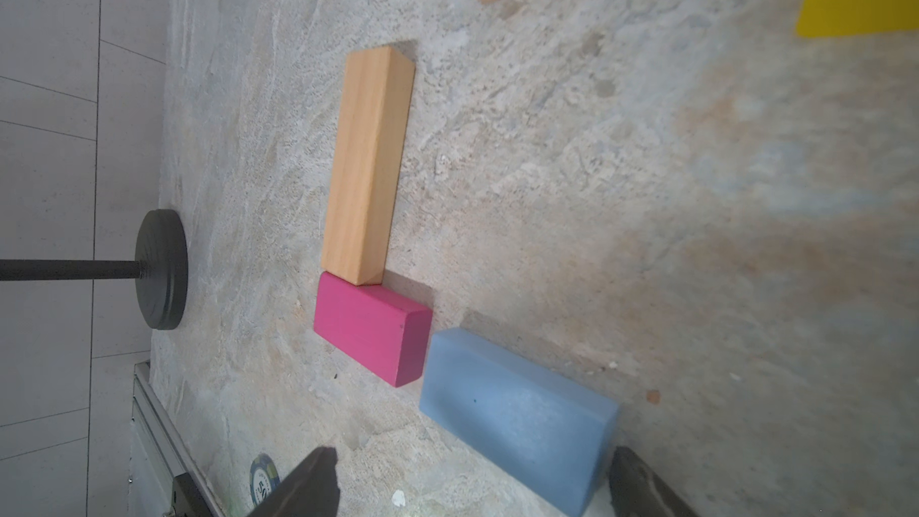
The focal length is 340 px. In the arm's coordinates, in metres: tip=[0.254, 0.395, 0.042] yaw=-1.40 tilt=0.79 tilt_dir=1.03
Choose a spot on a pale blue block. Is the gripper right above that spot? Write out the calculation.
Pale blue block: pixel (533, 420)
Where the gripper would land: (491, 447)
Error right in the picture ≈ 0.014 m
Error up in the picture ≈ 0.011 m
Picture right, in the arm's axes = (cos(yaw), sin(yaw)) = (cos(-1.40), sin(-1.40)) = (0.170, -0.985)
Picture up, in the arm's axes = (-sin(yaw), cos(yaw)) = (0.985, 0.170)
Move = error right × picture right + error up × picture up = 0.014 × (0.170, -0.985) + 0.011 × (0.985, 0.170) = (0.013, -0.012) m
New position = tip + move = (0.254, 0.395) + (0.013, -0.012) = (0.267, 0.383) m
Distance to move = √(0.013² + (-0.012)²) = 0.018 m
Lined up (within 0.02 m)? 0.018 < 0.02, so yes
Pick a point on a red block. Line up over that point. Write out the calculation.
Red block: pixel (375, 323)
Where the gripper would land: (491, 447)
Error right in the picture ≈ -0.056 m
Error up in the picture ≈ 0.030 m
Picture right, in the arm's axes = (cos(yaw), sin(yaw)) = (cos(-1.40), sin(-1.40)) = (0.170, -0.985)
Picture up, in the arm's axes = (-sin(yaw), cos(yaw)) = (0.985, 0.170)
Move = error right × picture right + error up × picture up = -0.056 × (0.170, -0.985) + 0.030 × (0.985, 0.170) = (0.020, 0.060) m
New position = tip + move = (0.254, 0.395) + (0.020, 0.060) = (0.274, 0.455) m
Distance to move = √(0.020² + 0.060²) = 0.063 m
Lined up before moving (within 0.02 m)? 0.063 ≥ 0.02, so no
